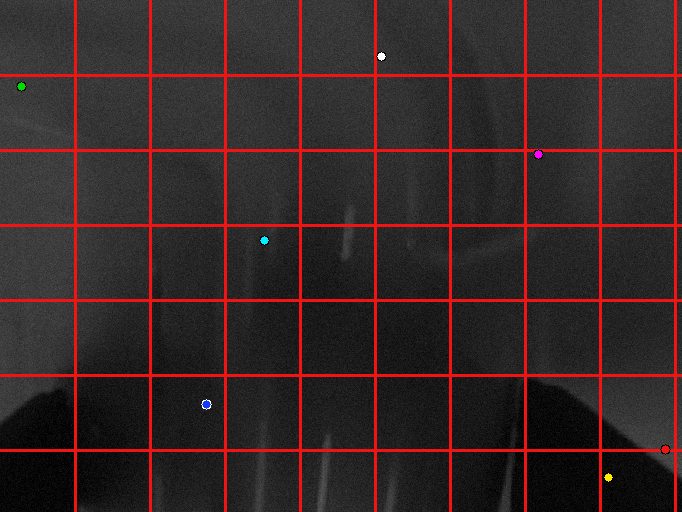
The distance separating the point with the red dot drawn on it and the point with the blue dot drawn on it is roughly 7.6 centimeters.
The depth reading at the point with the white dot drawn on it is 8.6 centimeters.
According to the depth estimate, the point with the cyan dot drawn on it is 9.2 centimeters from the camera.
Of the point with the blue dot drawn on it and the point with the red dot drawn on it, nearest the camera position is the point with the blue dot drawn on it.
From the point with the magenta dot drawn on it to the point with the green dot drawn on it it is 8.0 centimeters.
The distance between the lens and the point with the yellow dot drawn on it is 9.2 centimeters.
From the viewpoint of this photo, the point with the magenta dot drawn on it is 13.2 centimeters away.
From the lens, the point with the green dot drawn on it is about 10.9 centimeters away.
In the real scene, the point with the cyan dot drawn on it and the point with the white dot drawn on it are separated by 2.4 centimeters, point to point.
